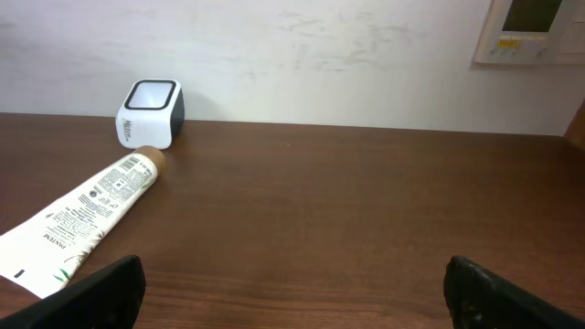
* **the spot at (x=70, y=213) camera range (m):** 0.296
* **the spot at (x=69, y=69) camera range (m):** 0.585
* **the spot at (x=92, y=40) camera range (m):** 0.555
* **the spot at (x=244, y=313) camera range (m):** 0.257
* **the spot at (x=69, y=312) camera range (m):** 0.066
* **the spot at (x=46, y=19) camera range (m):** 0.539
